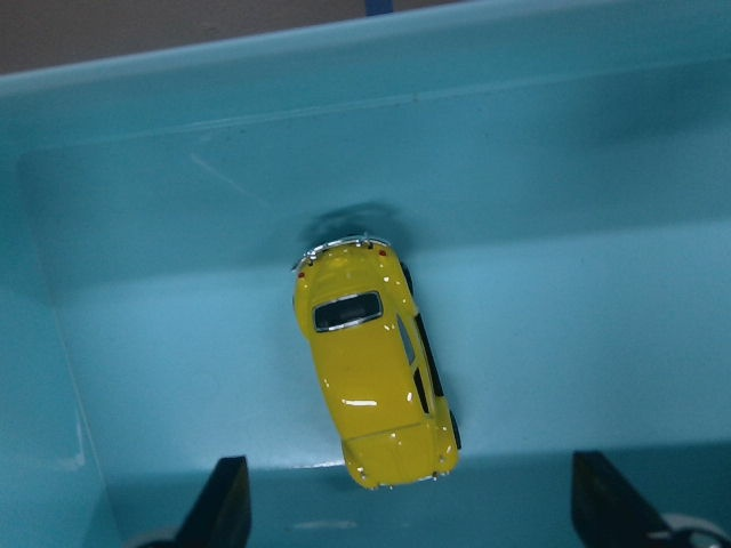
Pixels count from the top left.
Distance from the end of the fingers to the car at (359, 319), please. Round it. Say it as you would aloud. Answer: Two inches
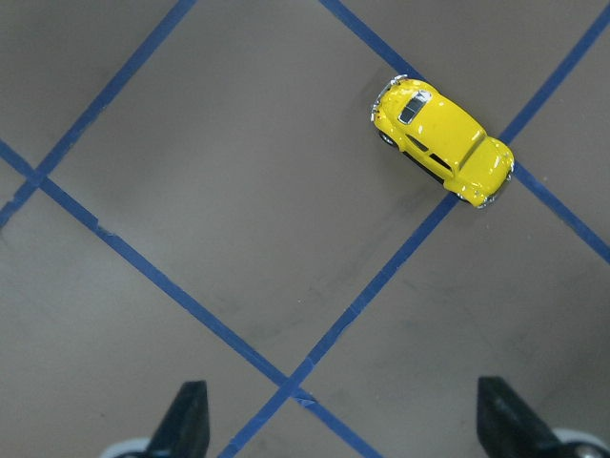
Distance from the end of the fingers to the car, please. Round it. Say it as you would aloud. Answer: Eight inches
